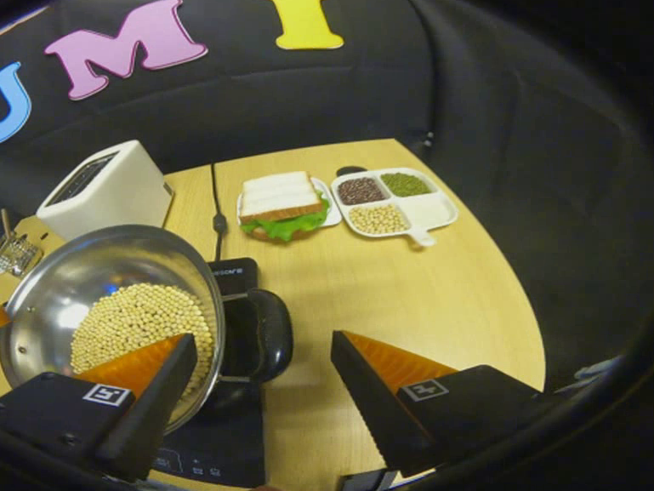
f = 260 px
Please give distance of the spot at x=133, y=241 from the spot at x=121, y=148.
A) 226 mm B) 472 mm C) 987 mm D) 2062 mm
A)
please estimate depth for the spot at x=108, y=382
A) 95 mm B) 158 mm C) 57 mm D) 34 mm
C)
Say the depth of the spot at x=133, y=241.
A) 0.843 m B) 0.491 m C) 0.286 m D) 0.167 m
D)
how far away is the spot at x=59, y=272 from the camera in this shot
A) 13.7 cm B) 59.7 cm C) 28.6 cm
A)
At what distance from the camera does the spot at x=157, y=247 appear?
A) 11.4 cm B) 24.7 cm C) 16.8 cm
C)
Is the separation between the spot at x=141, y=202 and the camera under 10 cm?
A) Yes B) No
B)
